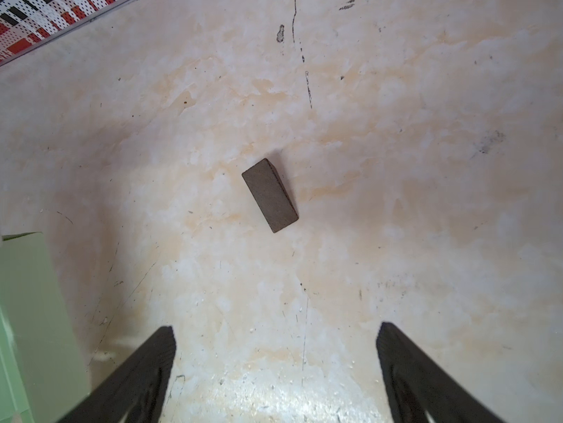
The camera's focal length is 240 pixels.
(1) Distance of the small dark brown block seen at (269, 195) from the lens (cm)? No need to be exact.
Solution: Roughly 23 centimetres
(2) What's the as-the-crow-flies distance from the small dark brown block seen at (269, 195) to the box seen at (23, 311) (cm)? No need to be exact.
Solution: Roughly 23 centimetres
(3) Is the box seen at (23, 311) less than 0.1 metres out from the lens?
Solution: No
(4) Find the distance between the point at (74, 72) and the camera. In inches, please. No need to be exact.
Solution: Roughly 16 inches
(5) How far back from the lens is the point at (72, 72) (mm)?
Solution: Roughly 399 millimetres
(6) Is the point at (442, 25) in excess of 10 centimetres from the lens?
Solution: Yes
